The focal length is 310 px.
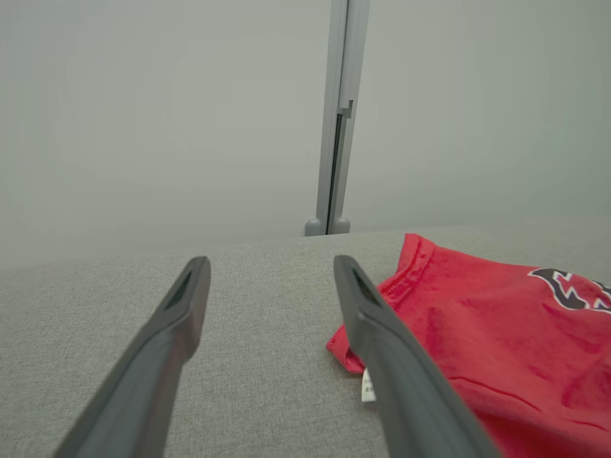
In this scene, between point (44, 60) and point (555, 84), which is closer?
point (44, 60)

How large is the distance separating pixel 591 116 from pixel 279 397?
102.2 cm

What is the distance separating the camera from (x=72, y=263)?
1.164ft

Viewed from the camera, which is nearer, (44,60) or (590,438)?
(590,438)

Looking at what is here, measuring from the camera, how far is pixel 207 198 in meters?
0.68

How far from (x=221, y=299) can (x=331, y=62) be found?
52.6 centimetres

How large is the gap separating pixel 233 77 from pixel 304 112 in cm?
15.3

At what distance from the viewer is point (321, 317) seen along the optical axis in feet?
0.88

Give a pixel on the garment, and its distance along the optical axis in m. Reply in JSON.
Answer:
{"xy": [508, 343], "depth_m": 0.207}

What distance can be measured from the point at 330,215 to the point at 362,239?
14.48 inches

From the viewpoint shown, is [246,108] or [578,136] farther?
[578,136]

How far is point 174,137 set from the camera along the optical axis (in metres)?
0.60

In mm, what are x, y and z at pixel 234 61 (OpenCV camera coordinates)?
(-129, -307, 574)

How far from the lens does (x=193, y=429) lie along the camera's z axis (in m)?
0.18

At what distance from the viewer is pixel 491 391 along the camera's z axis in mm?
163

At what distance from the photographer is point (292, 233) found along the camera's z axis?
2.525ft

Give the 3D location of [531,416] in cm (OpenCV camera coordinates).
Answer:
(11.3, 9.4, 15.5)

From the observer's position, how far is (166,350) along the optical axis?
2.65 inches
